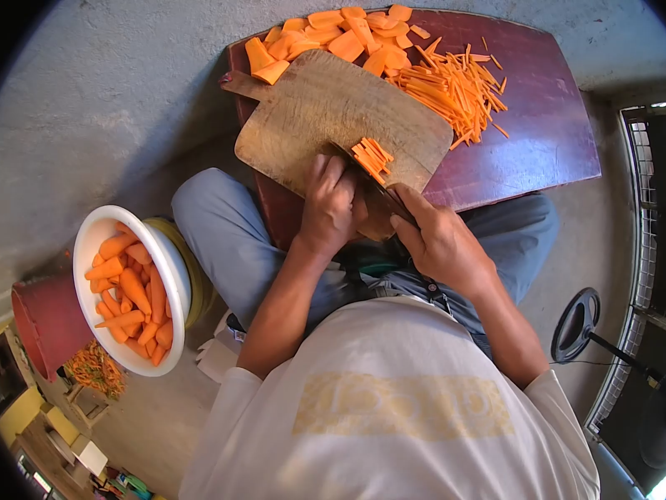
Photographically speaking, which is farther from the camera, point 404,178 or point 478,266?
point 404,178

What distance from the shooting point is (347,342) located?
0.949 feet

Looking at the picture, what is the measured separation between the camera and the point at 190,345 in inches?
37.06

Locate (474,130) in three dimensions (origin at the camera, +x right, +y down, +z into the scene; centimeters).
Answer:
(24.6, -21.6, 36.6)

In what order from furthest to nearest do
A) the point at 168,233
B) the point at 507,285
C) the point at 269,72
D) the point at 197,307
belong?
the point at 197,307, the point at 168,233, the point at 507,285, the point at 269,72

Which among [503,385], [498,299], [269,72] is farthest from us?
[269,72]

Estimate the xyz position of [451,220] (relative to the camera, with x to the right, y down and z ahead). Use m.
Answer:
(0.129, -0.033, 0.257)

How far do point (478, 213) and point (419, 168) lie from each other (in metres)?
0.199

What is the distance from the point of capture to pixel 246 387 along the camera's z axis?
0.261 metres

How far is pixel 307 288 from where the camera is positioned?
14.21 inches

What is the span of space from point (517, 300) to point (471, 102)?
0.384 m

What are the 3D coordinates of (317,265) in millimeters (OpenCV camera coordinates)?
(-22, 22, 358)

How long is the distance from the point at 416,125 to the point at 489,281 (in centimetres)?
25.9

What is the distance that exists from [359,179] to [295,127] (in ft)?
0.446

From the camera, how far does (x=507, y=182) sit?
0.401 m

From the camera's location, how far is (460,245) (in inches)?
9.84

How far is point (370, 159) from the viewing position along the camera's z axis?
0.358 metres

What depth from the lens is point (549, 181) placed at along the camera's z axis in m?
0.393

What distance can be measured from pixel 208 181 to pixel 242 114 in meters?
0.131

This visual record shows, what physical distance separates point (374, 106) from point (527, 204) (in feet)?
1.118

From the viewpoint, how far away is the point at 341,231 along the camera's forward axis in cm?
33.4

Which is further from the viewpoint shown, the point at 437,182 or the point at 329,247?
the point at 437,182

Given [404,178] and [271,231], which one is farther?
[271,231]
